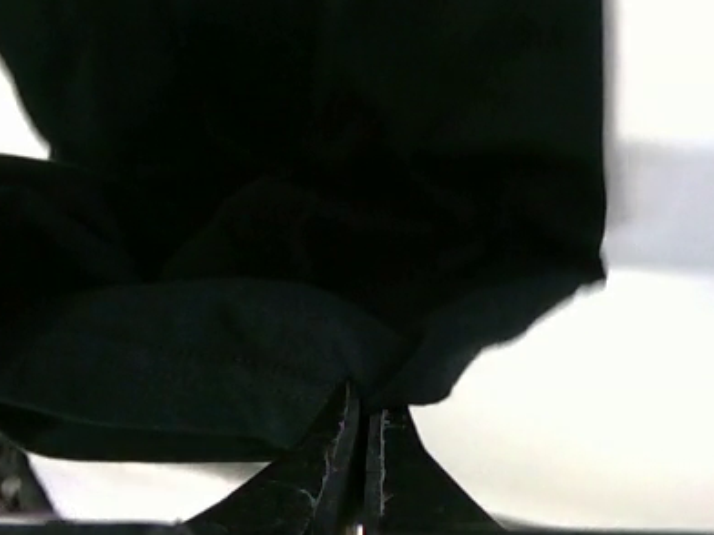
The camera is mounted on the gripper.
Camera-wise, the point at (667, 31) or the point at (119, 90), which is closer?
the point at (667, 31)
How far is the point at (567, 73) from me, looking through this camera? (in mm)
203 mm
How much is the distance from the point at (567, 73) to the point at (494, 517)? (in mm)
208 mm
Tell me the distance from the viewpoint to the point at (494, 517). (in mm)
322 mm
